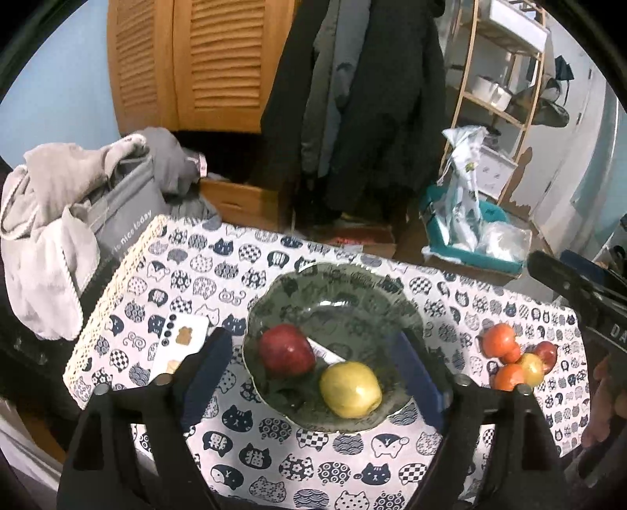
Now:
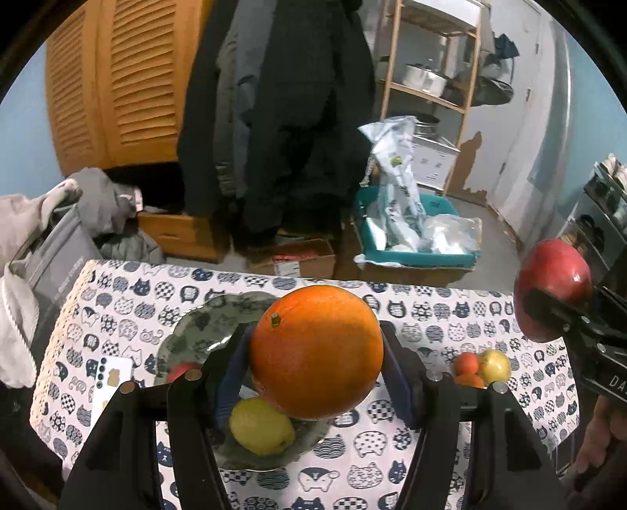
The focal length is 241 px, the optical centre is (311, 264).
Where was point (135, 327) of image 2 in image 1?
[213, 286]
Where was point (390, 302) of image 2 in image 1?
[457, 292]
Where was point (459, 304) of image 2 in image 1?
[508, 304]
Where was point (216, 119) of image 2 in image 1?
[309, 98]
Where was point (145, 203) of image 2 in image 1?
[208, 170]
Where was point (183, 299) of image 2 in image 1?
[271, 263]
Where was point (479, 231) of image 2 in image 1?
[528, 242]
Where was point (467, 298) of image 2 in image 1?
[515, 300]
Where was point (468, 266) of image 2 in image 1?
[514, 273]
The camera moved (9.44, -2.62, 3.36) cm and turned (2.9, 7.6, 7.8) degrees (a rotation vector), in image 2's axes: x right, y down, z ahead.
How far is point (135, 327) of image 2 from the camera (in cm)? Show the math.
Same point in image 1: (213, 286)
Lens distortion: too large to triangulate
Depth by eye ~ 31.6 cm
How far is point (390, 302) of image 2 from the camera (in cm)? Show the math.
Same point in image 1: (457, 292)
Lens distortion: too large to triangulate
Depth by eye ~ 39.3 cm
